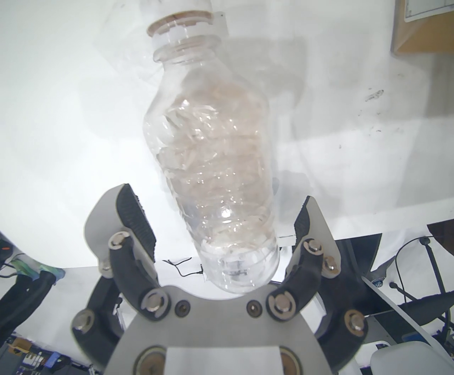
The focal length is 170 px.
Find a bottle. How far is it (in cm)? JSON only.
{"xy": [205, 120], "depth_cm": 7.5}
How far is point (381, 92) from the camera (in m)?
0.108
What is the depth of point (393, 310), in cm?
46.5
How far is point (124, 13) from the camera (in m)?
0.090
